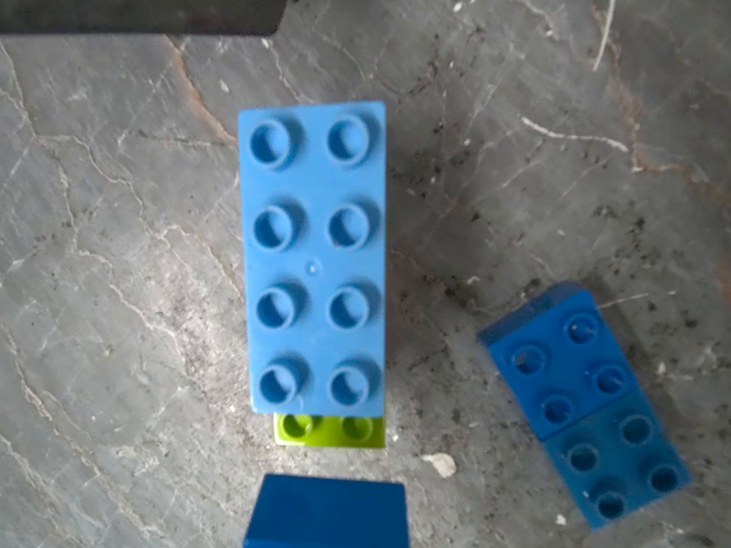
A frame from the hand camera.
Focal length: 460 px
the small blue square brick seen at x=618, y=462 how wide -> 31 millimetres
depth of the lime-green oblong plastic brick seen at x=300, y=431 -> 122 millimetres
